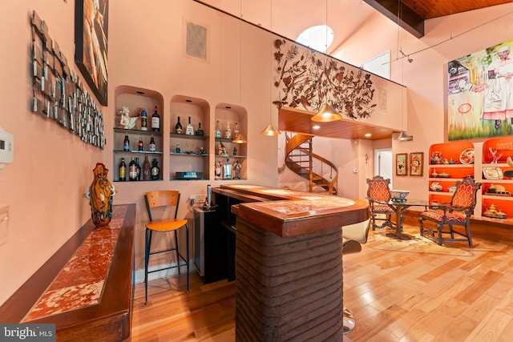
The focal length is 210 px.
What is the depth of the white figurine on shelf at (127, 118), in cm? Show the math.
Edges: (127, 107), (127, 129)
True span ≈ 29.6 cm
Span in pixels = 129 - 107 = 22 px
Depth = focal length × true span / span in pixels = 210 × 29.6 / 22 = 282.5 cm
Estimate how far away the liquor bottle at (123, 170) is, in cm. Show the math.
Edges: (122, 157), (122, 181)
True span ≈ 31.5 cm
Span in pixels = 181 - 157 = 24 px
Depth = focal length × true span / span in pixels = 210 × 31.5 / 24 = 275.6 cm
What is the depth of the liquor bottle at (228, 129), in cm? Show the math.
Edges: (228, 121), (227, 138)
True span ≈ 29.3 cm
Span in pixels = √((228 - 227)² + (138 - 121)²) = 17 px
Depth = focal length × true span / span in pixels = 210 × 29.3 / 17 = 361.9 cm
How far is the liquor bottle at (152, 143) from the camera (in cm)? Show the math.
Edges: (152, 136), (152, 151)
True span ≈ 22.0 cm
Span in pixels = 151 - 136 = 15 px
Depth = focal length × true span / span in pixels = 210 × 22.0 / 15 = 308.0 cm
